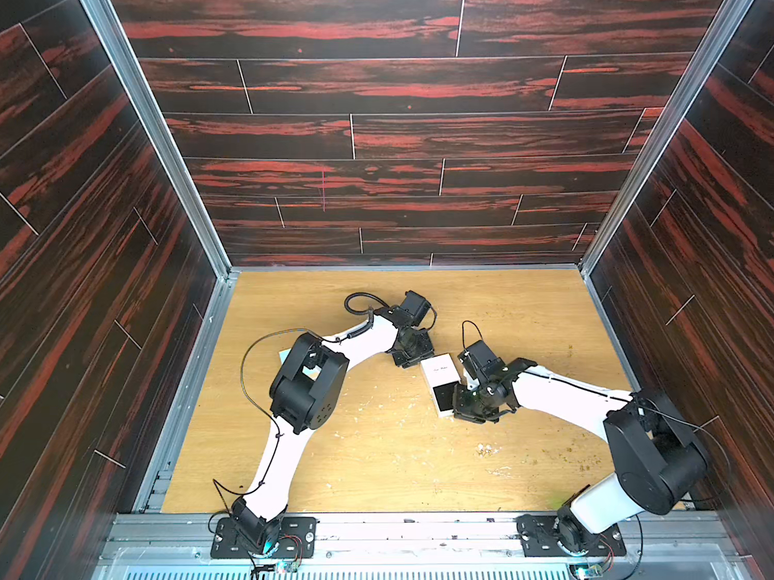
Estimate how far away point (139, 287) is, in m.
0.86
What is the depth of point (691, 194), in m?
0.82
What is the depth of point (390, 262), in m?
1.25
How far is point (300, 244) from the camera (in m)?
1.17
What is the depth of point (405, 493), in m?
0.81
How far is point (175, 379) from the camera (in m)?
1.01
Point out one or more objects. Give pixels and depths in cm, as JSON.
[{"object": "aluminium front rail", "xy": [424, 547], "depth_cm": 74.9}]
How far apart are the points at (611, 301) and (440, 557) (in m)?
0.86
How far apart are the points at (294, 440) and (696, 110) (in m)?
1.05
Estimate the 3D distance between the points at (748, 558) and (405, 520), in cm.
65.4
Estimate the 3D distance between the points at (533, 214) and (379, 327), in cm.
64.3
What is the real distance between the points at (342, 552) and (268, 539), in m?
0.17
